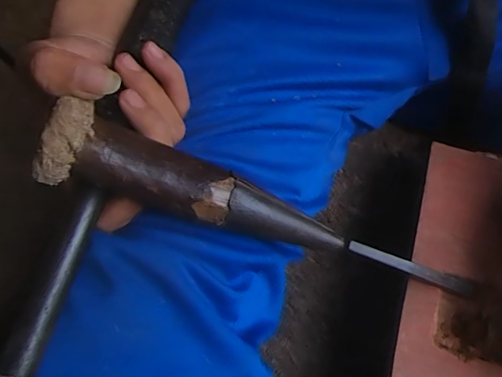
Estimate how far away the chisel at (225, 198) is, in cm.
25.1
